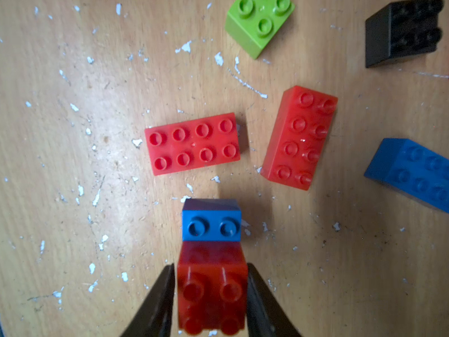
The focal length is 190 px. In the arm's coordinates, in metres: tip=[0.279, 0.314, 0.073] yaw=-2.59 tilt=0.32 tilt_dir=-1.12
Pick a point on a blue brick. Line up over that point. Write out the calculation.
Blue brick: at (405, 165)
Spot straight below the gripper: (204, 275)
Offset right in the image ≈ 0.142 m
Offset up in the image ≈ 0.046 m
Image right, in the arm's axes = (cos(yaw), sin(yaw)) = (cos(-2.59), sin(-2.59)) = (-0.852, -0.524)
Image up, in the arm's axes = (-sin(yaw), cos(yaw)) = (0.524, -0.852)
Move = offset right × image right + offset up × image up = 0.142 × (-0.852, -0.524) + 0.046 × (0.524, -0.852) = (-0.097, -0.114) m
Target = tip + move = (0.279, 0.314) + (-0.097, -0.114) = (0.182, 0.200) m
Length of the move = √((-0.097)² + (-0.114)²) = 0.150 m
Lined up before moving (within 0.02 m)? 0.150 ≥ 0.02, so no
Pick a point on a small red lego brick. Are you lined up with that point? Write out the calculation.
Small red lego brick: at (308, 107)
Spot straight below the gripper: (204, 275)
Offset right in the image ≈ 0.070 m
Offset up in the image ≈ 0.083 m
Image right, in the arm's axes = (cos(yaw), sin(yaw)) = (cos(-2.59), sin(-2.59)) = (-0.852, -0.524)
Image up, in the arm's axes = (-sin(yaw), cos(yaw)) = (0.524, -0.852)
Move = offset right × image right + offset up × image up = 0.070 × (-0.852, -0.524) + 0.083 × (0.524, -0.852) = (-0.016, -0.107) m
Target = tip + move = (0.279, 0.314) + (-0.016, -0.107) = (0.263, 0.207) m
Length of the move = √((-0.016)² + (-0.107)²) = 0.108 m
Lined up (within 0.02 m)? 0.108 ≥ 0.02, so no
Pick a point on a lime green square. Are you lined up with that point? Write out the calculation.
Lime green square: at (255, 18)
Spot straight below the gripper: (204, 275)
Offset right in the image ≈ 0.032 m
Offset up in the image ≈ 0.134 m
Image right, in the arm's axes = (cos(yaw), sin(yaw)) = (cos(-2.59), sin(-2.59)) = (-0.852, -0.524)
Image up, in the arm's axes = (-sin(yaw), cos(yaw)) = (0.524, -0.852)
Move = offset right × image right + offset up × image up = 0.032 × (-0.852, -0.524) + 0.134 × (0.524, -0.852) = (0.043, -0.131) m
Target = tip + move = (0.279, 0.314) + (0.043, -0.131) = (0.322, 0.183) m
Length of the move = √(0.043² + (-0.131)²) = 0.138 m
Lined up (within 0.02 m)? 0.138 ≥ 0.02, so no
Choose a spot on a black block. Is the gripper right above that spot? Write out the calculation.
Black block: at (403, 33)
Spot straight below the gripper: (204, 275)
Offset right in the image ≈ 0.126 m
Offset up in the image ≈ 0.125 m
Image right, in the arm's axes = (cos(yaw), sin(yaw)) = (cos(-2.59), sin(-2.59)) = (-0.852, -0.524)
Image up, in the arm's axes = (-sin(yaw), cos(yaw)) = (0.524, -0.852)
Move = offset right × image right + offset up × image up = 0.126 × (-0.852, -0.524) + 0.125 × (0.524, -0.852) = (-0.042, -0.173) m
Target = tip + move = (0.279, 0.314) + (-0.042, -0.173) = (0.237, 0.141) m
Length of the move = √((-0.042)² + (-0.173)²) = 0.178 m
Lined up (within 0.02 m)? 0.178 ≥ 0.02, so no
